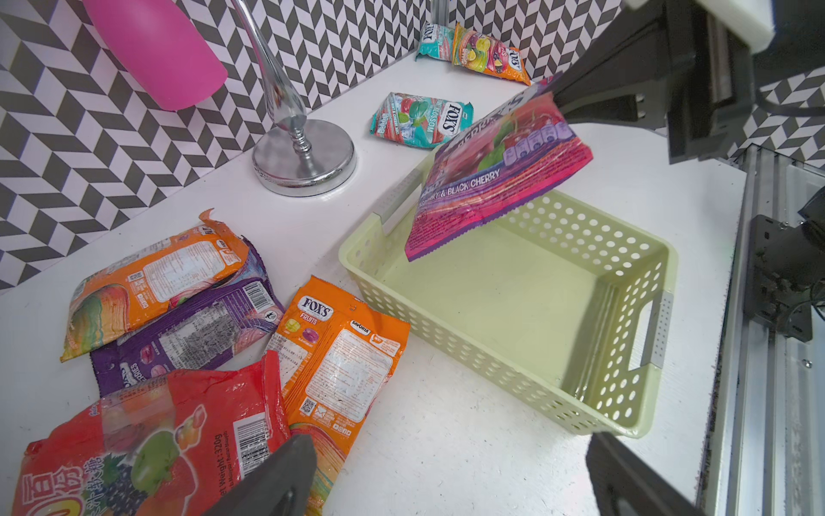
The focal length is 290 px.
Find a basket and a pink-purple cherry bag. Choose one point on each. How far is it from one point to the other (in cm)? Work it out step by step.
Basket: at (491, 357), depth ~ 24.5 cm
Pink-purple cherry bag: at (496, 170), depth ~ 20.2 cm
Offset in the image plane ~ 13.4 cm
Depth offset = 24.5 - 20.2 = 4.3 cm
Straight-line distance = sqrt(offset in the image plane**2 + depth offset**2) = sqrt(13.4**2 + 4.3**2) = 14.1 cm
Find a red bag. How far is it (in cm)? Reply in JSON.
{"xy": [179, 425], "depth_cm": 22.0}
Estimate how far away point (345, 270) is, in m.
0.356
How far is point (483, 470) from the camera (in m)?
0.262
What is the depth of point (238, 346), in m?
0.296
